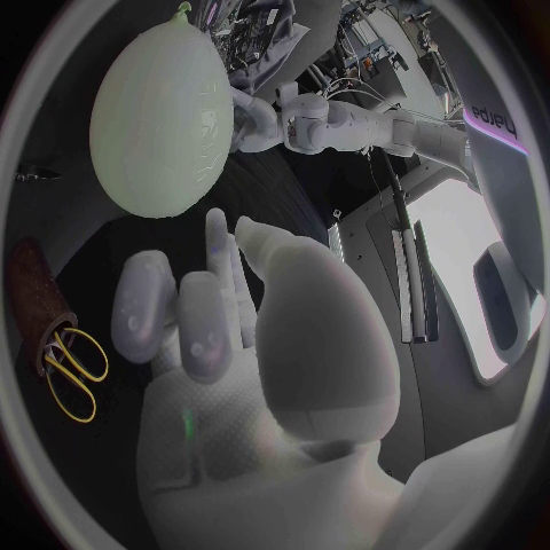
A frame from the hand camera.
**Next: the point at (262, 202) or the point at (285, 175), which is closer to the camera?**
point at (262, 202)

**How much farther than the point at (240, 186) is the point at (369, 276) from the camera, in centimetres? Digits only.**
53

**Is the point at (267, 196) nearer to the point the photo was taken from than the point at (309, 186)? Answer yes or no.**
Yes.

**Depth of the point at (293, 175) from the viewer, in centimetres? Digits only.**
254

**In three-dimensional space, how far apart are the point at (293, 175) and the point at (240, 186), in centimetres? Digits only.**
176

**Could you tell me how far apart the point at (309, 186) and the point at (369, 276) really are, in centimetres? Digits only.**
174

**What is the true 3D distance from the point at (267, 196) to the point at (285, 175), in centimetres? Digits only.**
94

